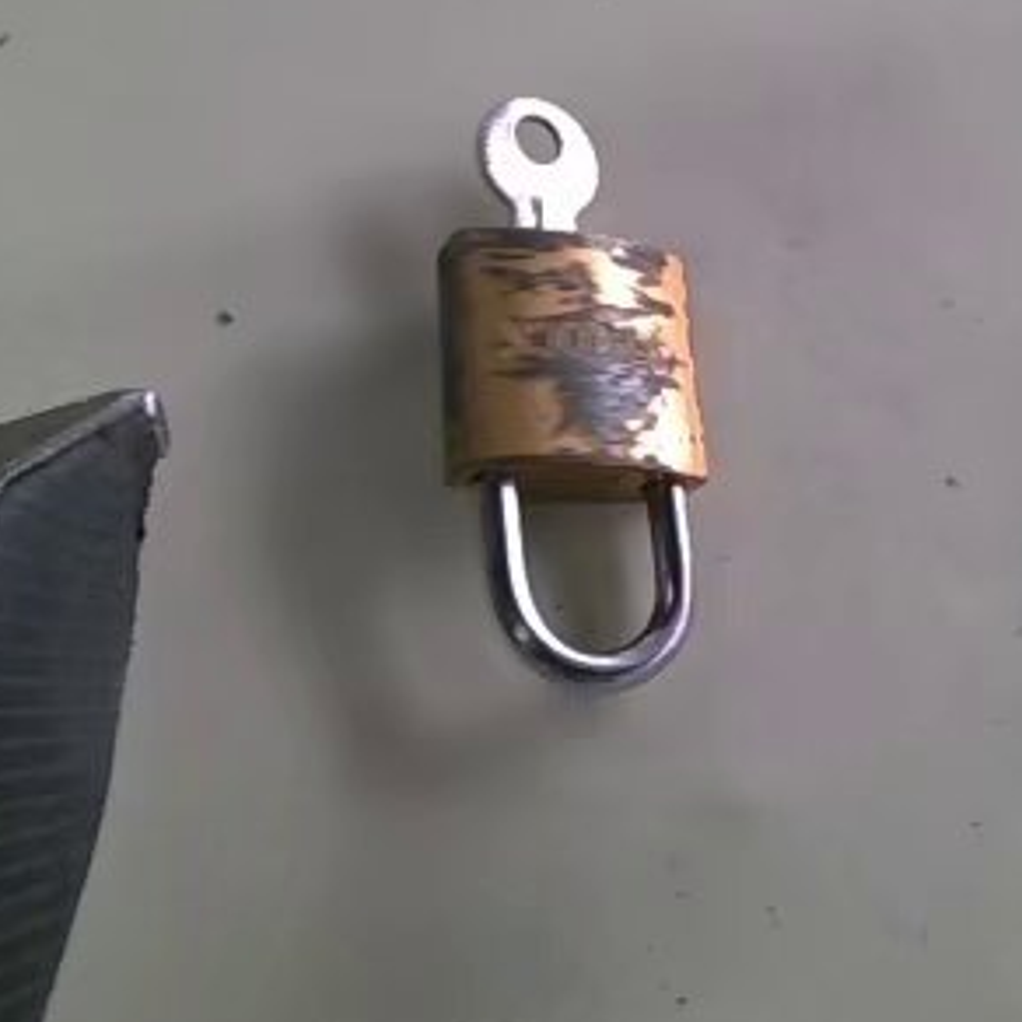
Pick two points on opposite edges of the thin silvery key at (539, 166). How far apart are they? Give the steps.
Physical size ≈ 1.2 cm
Endpoints: (481, 166), (596, 166)
Apparent size = 596 − 481 = 115 px
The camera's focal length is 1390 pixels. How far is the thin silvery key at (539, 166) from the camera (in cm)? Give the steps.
Depth = focal length × physical size ÷ apparent size = 1390 × 1.2 ÷ 115 = 14.5 cm
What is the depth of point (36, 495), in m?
0.08
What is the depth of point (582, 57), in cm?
14.4
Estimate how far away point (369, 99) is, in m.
0.14
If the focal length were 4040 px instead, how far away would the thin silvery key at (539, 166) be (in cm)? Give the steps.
Depth = focal length × physical size ÷ apparent size = 4040 × 1.2 ÷ 115 = 42.2 cm
